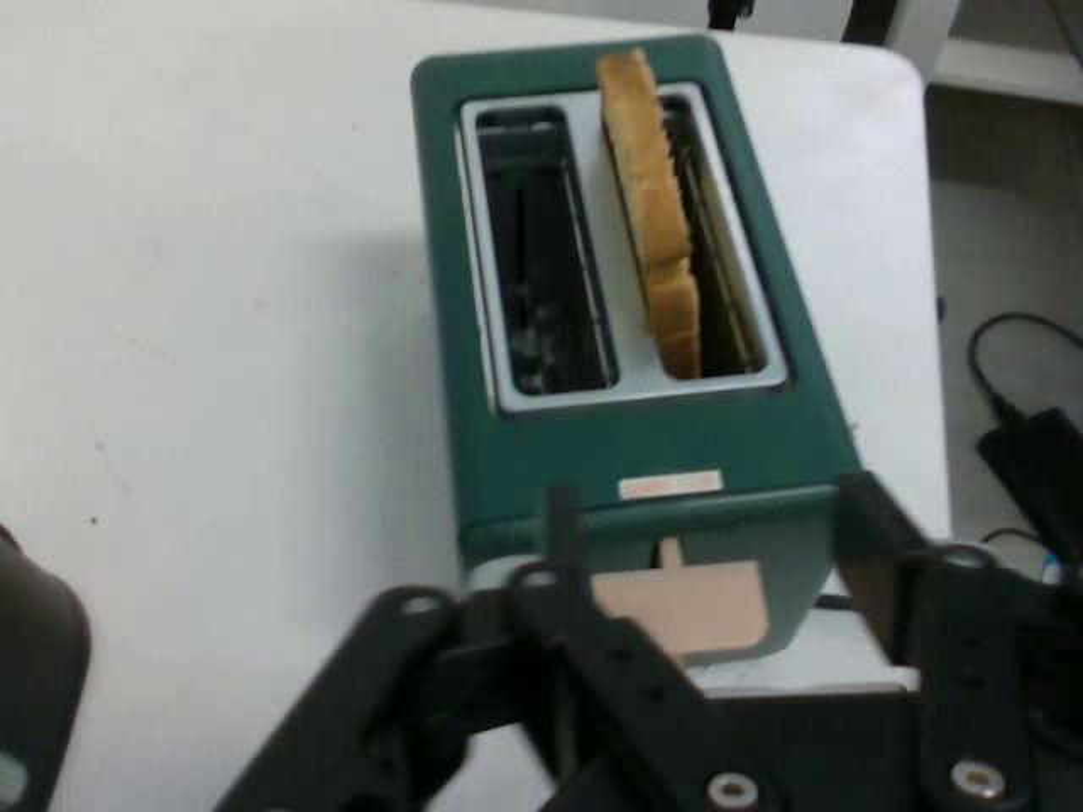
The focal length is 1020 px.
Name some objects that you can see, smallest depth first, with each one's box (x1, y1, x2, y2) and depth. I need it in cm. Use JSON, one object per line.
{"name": "bread slice", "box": [597, 49, 701, 379], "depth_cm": 33.9}
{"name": "green toaster", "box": [411, 36, 860, 656], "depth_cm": 44.1}
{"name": "black power adapter", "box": [978, 408, 1083, 567], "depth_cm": 109.5}

